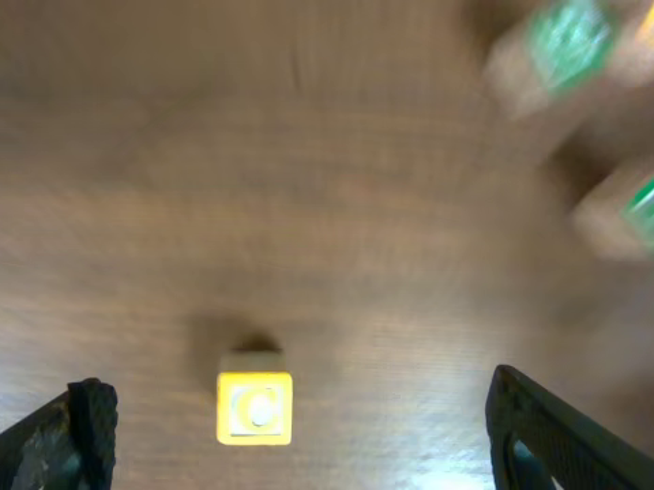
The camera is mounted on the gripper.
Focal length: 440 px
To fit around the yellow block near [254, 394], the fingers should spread 2.9cm.
